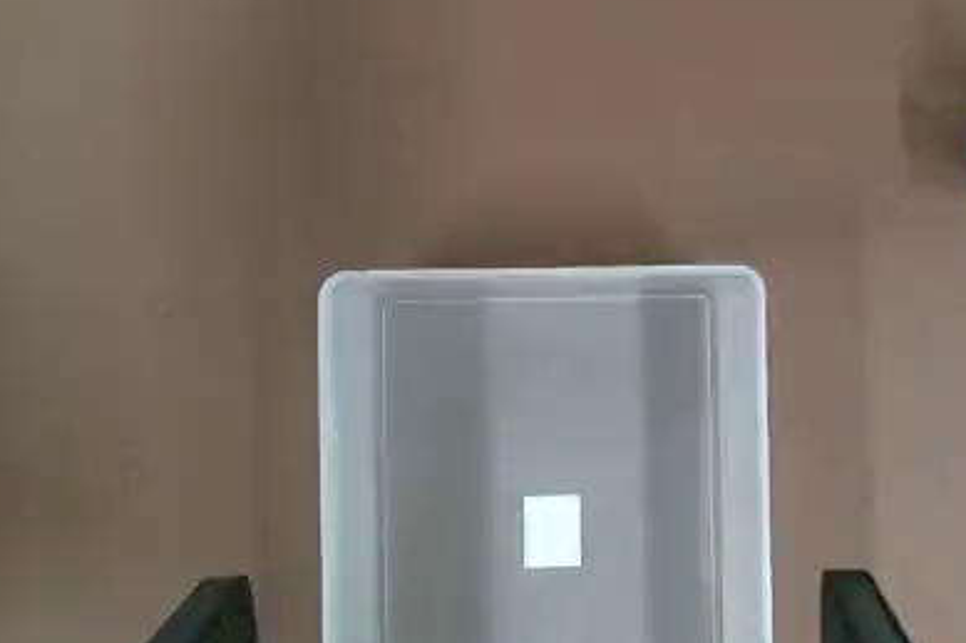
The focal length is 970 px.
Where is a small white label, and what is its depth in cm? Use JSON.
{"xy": [550, 512], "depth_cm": 60.5}
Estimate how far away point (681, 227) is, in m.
0.621
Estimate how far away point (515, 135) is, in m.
0.621
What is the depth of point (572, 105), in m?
0.624
